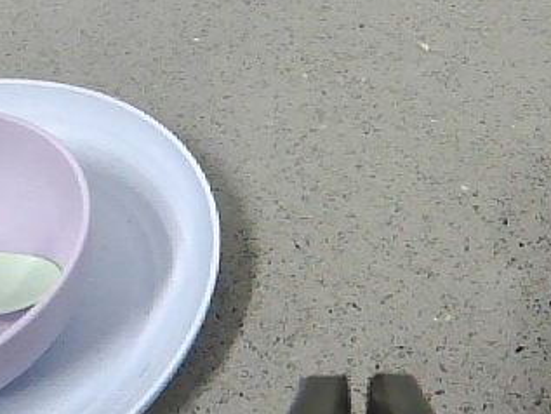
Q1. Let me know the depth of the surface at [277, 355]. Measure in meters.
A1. Approximately 0.338 m.

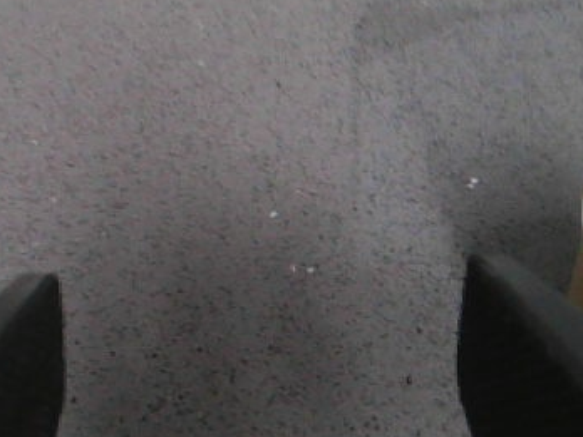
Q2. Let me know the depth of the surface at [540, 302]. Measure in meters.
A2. Approximately 0.106 m.

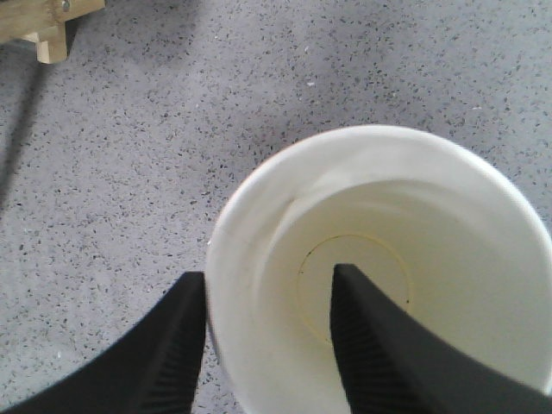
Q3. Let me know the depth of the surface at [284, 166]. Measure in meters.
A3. Approximately 0.128 m.

